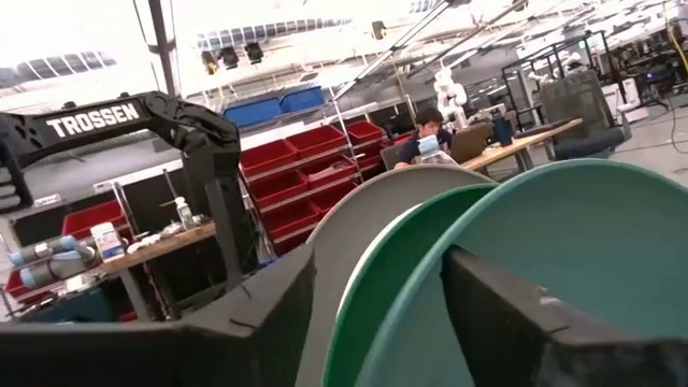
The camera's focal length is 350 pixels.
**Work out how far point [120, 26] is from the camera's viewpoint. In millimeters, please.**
2909

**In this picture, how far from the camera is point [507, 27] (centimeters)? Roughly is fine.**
500

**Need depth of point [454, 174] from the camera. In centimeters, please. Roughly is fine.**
24

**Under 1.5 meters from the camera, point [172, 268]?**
no

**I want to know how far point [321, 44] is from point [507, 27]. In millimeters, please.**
2753

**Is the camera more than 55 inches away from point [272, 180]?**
yes

